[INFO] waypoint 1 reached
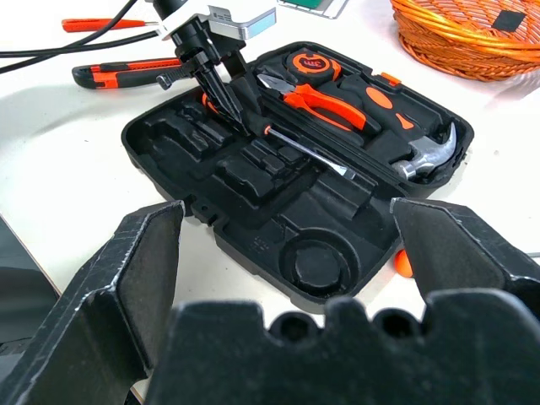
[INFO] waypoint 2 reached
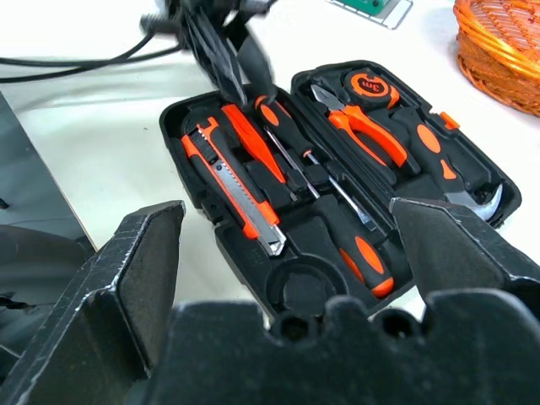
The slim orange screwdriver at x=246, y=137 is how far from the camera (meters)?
0.318 m from the camera.
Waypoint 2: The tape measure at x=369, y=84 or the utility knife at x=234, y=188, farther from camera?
That's the tape measure.
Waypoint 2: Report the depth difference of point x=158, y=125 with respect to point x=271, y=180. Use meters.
My estimate is 0.053 m.
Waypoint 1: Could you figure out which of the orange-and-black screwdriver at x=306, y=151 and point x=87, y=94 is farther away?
Point x=87, y=94, by depth.
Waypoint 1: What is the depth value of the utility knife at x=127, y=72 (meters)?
It's 0.390 m away.
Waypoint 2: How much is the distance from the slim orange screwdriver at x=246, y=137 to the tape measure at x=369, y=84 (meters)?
Looks like 0.165 m.
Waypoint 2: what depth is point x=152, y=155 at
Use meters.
Maybe 0.323 m.
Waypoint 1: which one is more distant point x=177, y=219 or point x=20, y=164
Point x=20, y=164 is deeper.
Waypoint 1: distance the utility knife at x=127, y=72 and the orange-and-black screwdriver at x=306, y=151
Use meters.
Estimated: 0.243 m.
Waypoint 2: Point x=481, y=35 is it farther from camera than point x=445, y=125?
Yes.
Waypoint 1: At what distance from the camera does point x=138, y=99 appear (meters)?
Depth: 0.388 m.
